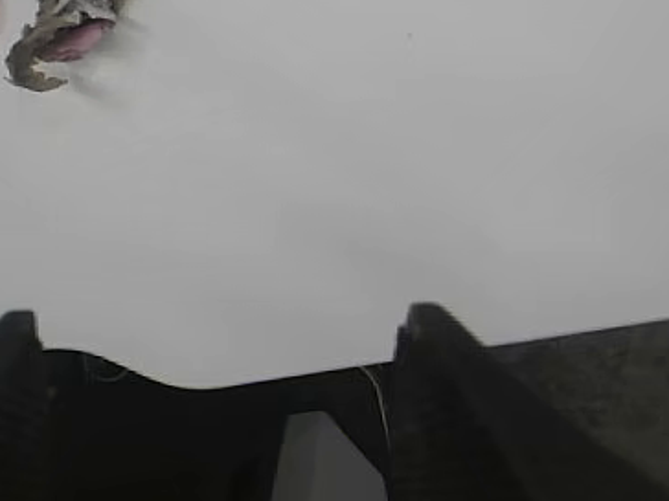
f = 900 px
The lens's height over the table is 33.0 centimeters.
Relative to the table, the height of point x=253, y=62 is 0.0 centimeters.
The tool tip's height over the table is 21.1 centimeters.
